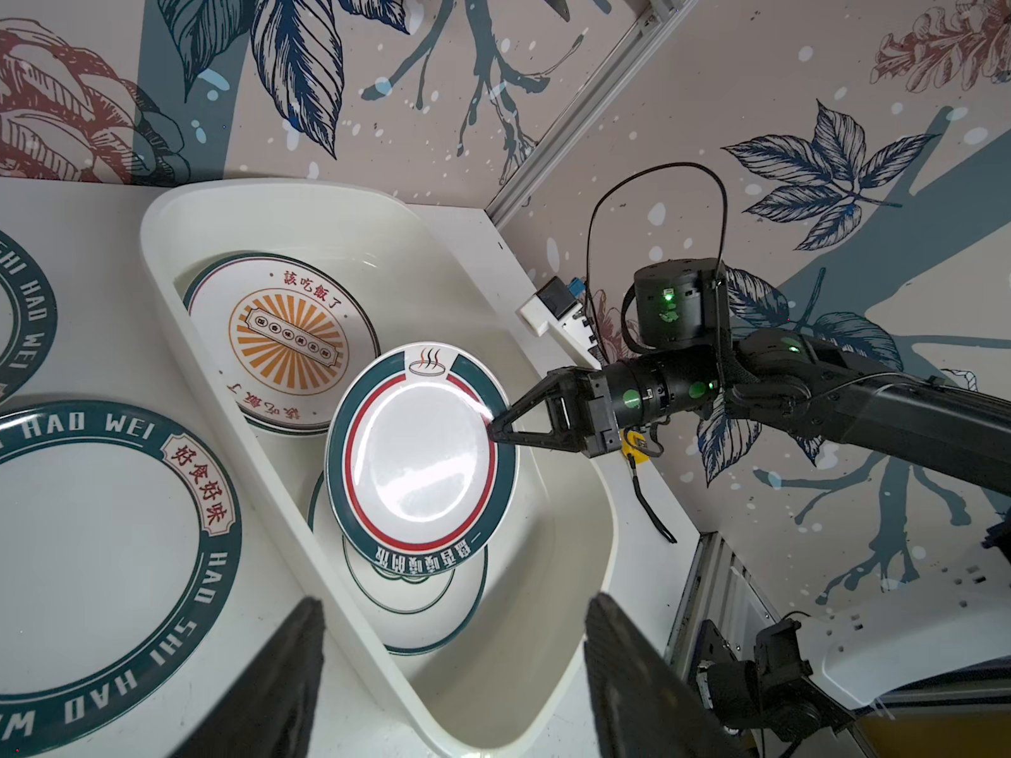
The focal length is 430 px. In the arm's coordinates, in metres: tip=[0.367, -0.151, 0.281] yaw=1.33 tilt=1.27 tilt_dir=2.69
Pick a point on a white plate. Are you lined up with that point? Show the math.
White plate: pixel (420, 477)
Going straight down, the gripper lands at: (201, 719)
Gap right in the image ≈ 0.105 m
Gap up in the image ≈ 0.156 m
Image right, in the arm's axes = (cos(yaw), sin(yaw)) = (cos(1.33), sin(1.33)) = (0.238, 0.971)
Image up, in the arm's axes = (-sin(yaw), cos(yaw)) = (-0.971, 0.238)
Move = gap right · image right + gap up · image up = 0.105 · (0.238, 0.971) + 0.156 · (-0.971, 0.238) = (-0.126, 0.139) m
Goal = tip + move = (0.367, -0.151) + (-0.126, 0.139) = (0.241, -0.012) m
Length of the move = √((-0.126)² + 0.139²) = 0.188 m
Lined up (within 0.02 m)? 0.188 ≥ 0.02, so no
